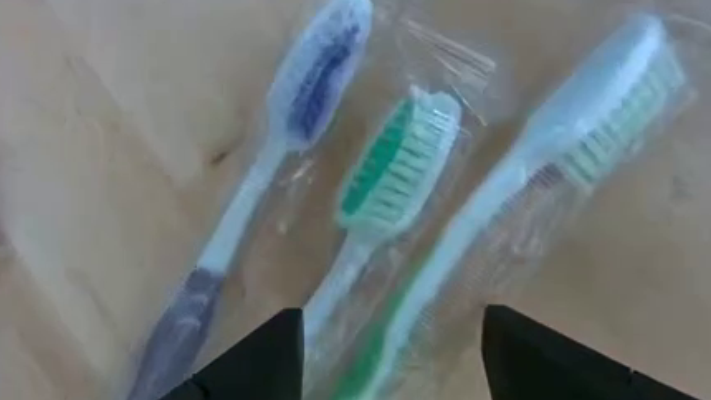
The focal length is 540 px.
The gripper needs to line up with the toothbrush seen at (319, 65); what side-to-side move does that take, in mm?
17 mm left
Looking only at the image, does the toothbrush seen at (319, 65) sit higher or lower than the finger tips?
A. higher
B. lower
A
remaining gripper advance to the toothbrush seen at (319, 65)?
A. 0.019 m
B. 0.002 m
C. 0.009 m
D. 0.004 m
A
